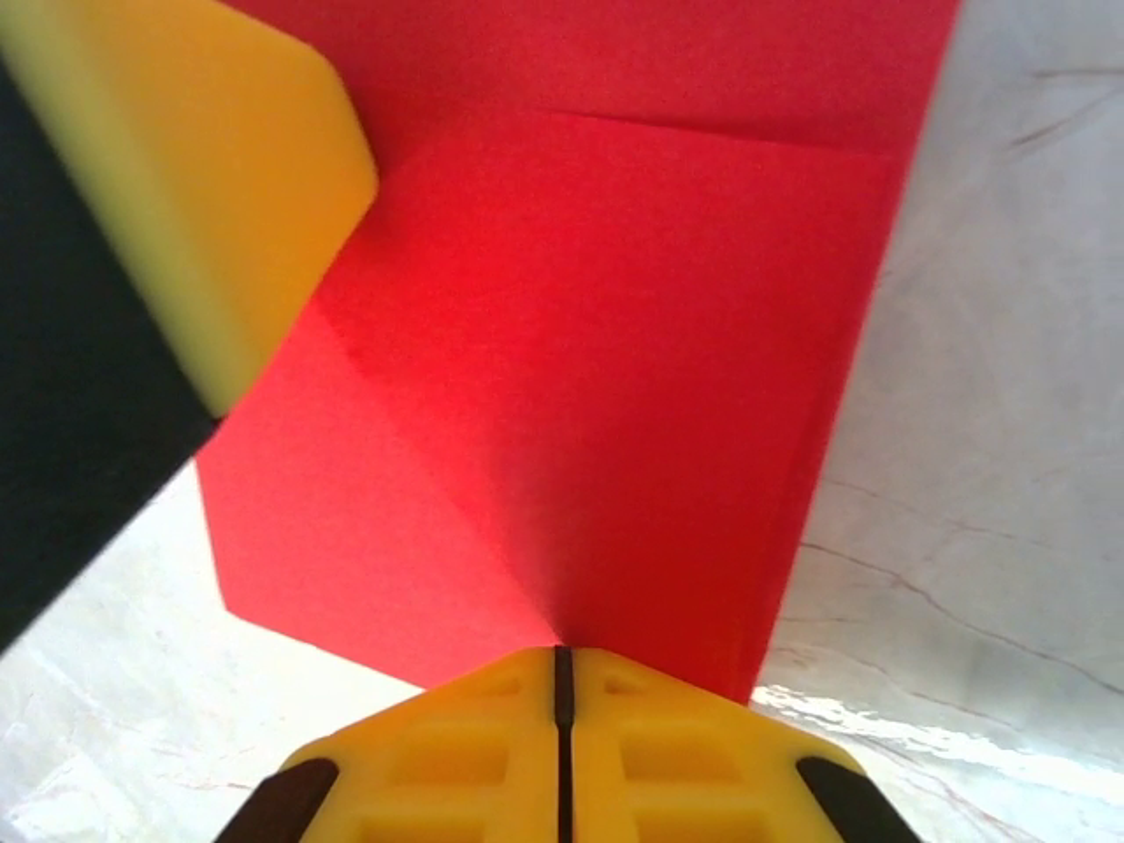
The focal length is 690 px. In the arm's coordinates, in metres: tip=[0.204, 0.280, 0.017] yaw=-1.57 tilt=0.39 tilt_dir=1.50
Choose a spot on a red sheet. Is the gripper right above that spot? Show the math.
Red sheet: at (536, 422)
Going straight down, the gripper lands at: (582, 650)
Offset right in the picture ≈ -0.006 m
Offset up in the picture ≈ 0.036 m
Picture right, in the arm's axes = (cos(yaw), sin(yaw)) = (cos(-1.57), sin(-1.57)) = (0.001, -1.000)
Picture up, in the arm's axes = (-sin(yaw), cos(yaw)) = (1.000, 0.001)
Move = offset right × picture right + offset up × picture up = -0.006 × (0.001, -1.000) + 0.036 × (1.000, 0.001) = (0.036, 0.006) m
New position = tip + move = (0.204, 0.280) + (0.036, 0.006) = (0.240, 0.286) m
Distance to move = √(0.036² + 0.006²) = 0.036 m
Lined up (within 0.02 m)? 0.036 ≥ 0.02, so no
